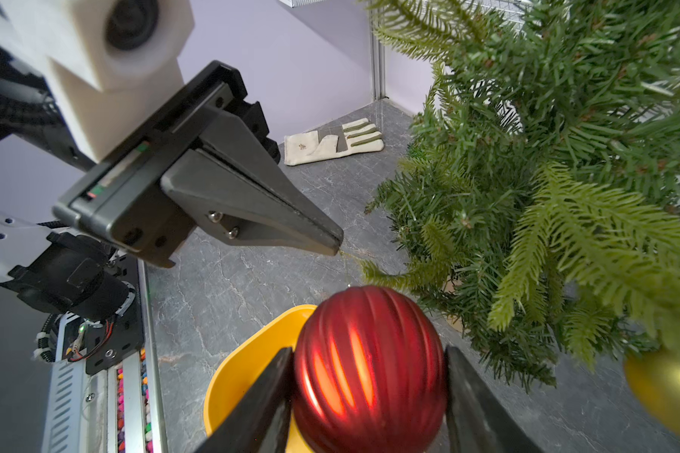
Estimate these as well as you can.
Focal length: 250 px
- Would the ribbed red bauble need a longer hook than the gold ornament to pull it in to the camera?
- no
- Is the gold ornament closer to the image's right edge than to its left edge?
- yes
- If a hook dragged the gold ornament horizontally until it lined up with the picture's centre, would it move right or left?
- left
